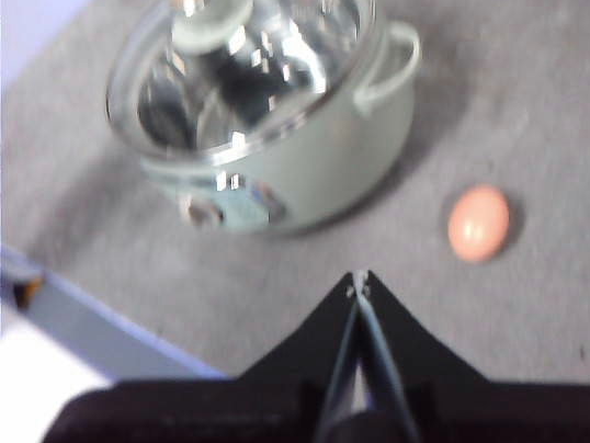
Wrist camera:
### Jaw opening for the small brown-orange egg (inches)? Digits only.
1.7

### Tell me the distance from the viewpoint to the small brown-orange egg. In inches, please. Digits only.
14.5

### How far into the scene is the pot, counting from the camera (inches)? Digits only.
20.8

### The small brown-orange egg @ (478, 223) to the lid @ (223, 78), how far (inches)? Digits only.
12.2

